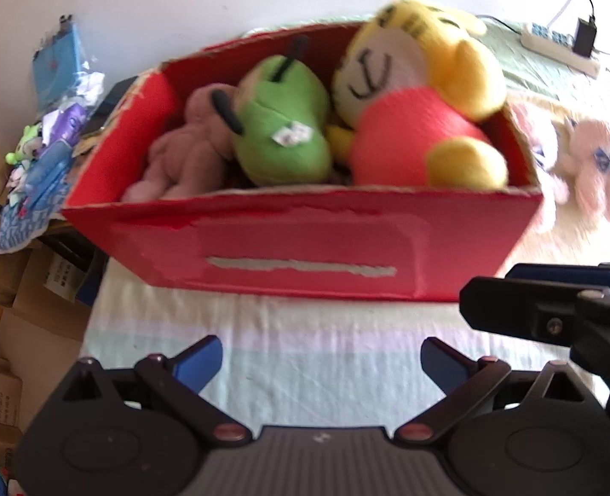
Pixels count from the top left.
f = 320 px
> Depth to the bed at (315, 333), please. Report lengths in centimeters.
Maybe 23 centimeters.
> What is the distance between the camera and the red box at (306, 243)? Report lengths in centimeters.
Roughly 16 centimeters.
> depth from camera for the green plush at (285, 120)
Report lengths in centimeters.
That's 17 centimeters.
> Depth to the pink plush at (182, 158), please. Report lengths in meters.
About 0.23 meters.
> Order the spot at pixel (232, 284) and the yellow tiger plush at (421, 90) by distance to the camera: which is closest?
It's the yellow tiger plush at (421, 90).
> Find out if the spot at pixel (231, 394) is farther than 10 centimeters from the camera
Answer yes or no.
yes
